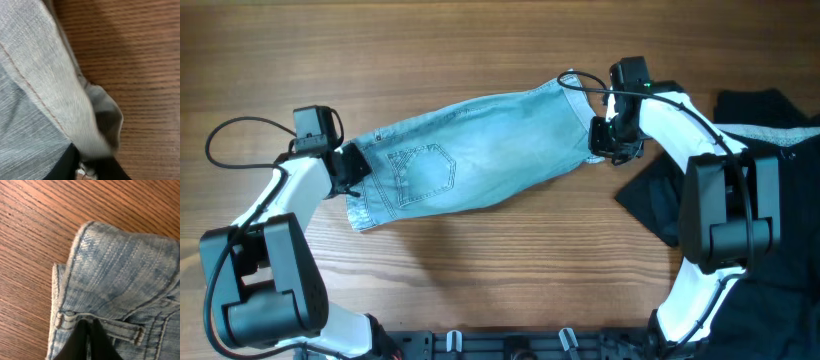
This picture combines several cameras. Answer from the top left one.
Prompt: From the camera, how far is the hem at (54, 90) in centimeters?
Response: ~9.5 cm

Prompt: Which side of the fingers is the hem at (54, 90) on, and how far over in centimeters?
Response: left: 1.9 cm

